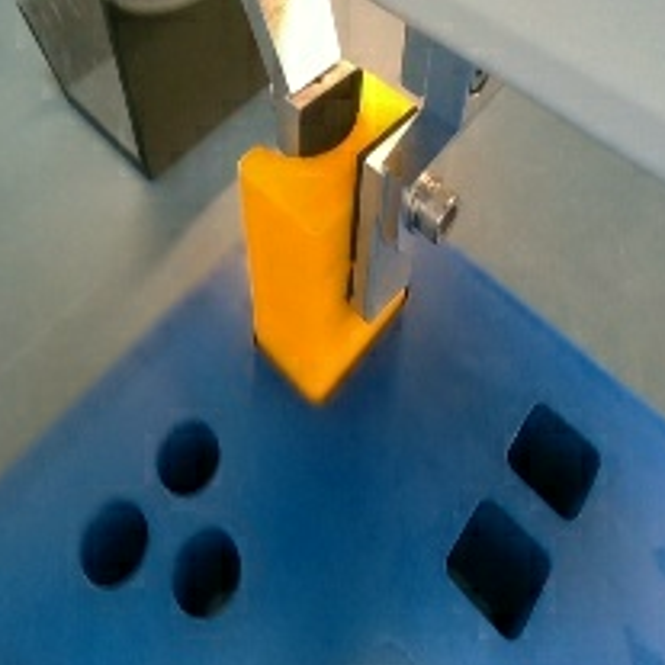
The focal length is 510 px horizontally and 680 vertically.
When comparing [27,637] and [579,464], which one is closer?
[27,637]

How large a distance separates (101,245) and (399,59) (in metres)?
0.201

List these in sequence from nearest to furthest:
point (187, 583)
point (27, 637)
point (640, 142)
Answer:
point (640, 142), point (27, 637), point (187, 583)

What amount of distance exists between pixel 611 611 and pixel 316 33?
5.37 inches

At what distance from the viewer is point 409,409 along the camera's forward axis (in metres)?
0.158

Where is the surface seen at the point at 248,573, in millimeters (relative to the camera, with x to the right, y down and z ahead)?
(-23, 49, 133)

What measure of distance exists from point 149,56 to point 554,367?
202 millimetres

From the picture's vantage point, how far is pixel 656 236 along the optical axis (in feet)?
0.872

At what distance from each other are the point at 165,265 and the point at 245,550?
0.461ft

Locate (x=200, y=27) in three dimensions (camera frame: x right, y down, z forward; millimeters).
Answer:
(-66, -114, 251)

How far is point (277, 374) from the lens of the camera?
0.161m

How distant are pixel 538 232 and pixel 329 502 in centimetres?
17.7

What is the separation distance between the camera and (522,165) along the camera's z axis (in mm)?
285

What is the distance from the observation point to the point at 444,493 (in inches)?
5.75

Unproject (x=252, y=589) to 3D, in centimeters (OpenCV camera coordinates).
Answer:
(-2.1, 5.2, 13.2)

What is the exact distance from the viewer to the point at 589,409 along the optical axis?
16.1cm

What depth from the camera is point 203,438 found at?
157 mm

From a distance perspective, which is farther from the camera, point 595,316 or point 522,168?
point 522,168

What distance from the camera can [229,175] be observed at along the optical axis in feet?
0.894

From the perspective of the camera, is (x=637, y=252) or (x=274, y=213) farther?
(x=637, y=252)

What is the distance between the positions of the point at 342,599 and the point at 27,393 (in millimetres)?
158

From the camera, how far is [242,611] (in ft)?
0.422

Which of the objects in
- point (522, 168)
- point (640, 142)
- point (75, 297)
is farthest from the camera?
point (522, 168)
